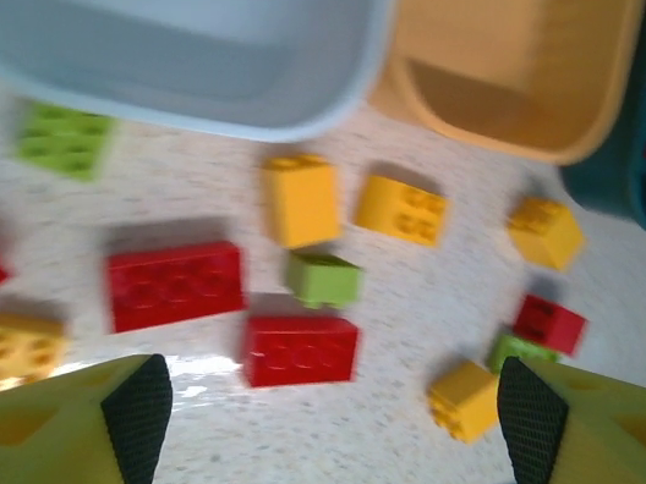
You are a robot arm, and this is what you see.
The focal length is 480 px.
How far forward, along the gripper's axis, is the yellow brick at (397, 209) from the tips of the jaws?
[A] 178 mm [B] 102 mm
A

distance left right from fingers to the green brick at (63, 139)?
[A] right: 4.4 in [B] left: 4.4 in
B

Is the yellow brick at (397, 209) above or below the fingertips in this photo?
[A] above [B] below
A

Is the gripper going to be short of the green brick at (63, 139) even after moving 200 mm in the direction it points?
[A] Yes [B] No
B

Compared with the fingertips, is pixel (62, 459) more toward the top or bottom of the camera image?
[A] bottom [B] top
A

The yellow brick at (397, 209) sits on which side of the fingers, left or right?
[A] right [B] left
A

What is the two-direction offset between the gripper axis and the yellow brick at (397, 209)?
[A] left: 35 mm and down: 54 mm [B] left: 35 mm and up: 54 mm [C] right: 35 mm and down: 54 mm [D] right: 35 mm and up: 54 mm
C

